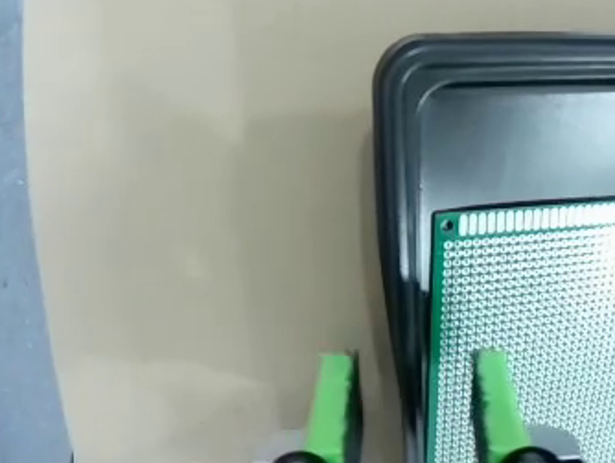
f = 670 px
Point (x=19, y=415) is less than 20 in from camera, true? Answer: No.
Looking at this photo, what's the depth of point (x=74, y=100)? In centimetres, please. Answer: About 14 cm.
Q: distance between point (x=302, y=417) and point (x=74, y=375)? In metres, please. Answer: About 0.06 m.
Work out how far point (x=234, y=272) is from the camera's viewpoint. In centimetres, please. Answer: About 16 cm.
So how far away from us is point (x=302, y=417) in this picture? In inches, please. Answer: About 7 in.
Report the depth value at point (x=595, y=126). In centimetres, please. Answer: About 15 cm.
